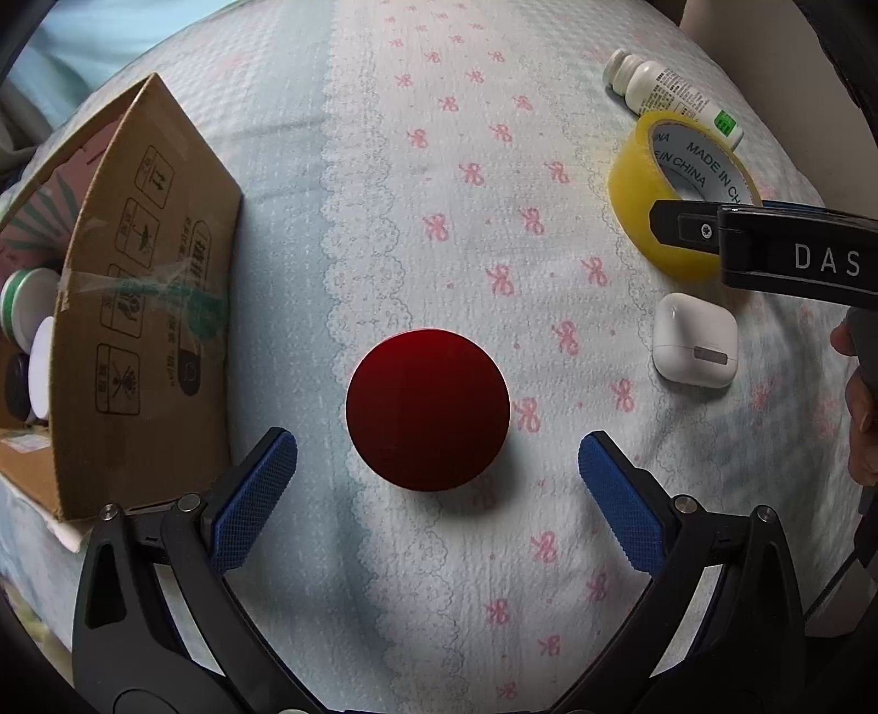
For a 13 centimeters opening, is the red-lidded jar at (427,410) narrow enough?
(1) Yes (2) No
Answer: 1
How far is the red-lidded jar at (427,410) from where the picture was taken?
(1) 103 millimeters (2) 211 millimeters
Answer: 1
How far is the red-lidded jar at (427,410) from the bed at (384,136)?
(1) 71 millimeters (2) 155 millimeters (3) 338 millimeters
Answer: 2
